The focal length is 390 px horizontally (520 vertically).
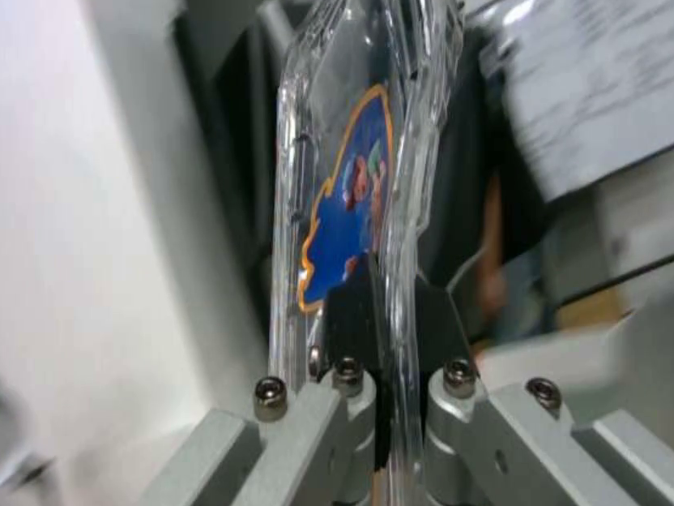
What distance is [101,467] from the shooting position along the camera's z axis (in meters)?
0.825

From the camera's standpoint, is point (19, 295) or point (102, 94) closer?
point (102, 94)

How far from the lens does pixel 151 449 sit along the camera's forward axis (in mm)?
779

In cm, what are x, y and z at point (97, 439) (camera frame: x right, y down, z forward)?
(-49.6, 29.1, 81.5)

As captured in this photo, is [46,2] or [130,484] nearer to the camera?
[46,2]

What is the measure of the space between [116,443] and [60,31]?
59.5 cm

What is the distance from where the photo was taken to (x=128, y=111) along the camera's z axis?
28.37 inches

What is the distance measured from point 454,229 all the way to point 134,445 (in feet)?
2.499

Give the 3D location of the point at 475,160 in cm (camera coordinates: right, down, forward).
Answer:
(32.3, -15.9, 90.8)

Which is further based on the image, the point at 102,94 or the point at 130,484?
the point at 130,484

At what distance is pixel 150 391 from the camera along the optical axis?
758 mm

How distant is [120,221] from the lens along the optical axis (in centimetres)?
72.3

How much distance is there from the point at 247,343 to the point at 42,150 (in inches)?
18.78

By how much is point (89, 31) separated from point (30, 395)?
0.586 metres

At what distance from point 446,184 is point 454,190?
22mm

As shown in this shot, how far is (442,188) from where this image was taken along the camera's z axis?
895 millimetres

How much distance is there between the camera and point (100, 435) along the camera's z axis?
0.810m

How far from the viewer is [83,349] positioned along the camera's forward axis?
78.6 cm

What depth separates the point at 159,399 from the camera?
75.6cm

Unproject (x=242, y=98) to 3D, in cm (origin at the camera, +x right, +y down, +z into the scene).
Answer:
(-18.1, -22.2, 76.6)

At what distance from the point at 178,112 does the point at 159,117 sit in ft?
0.206
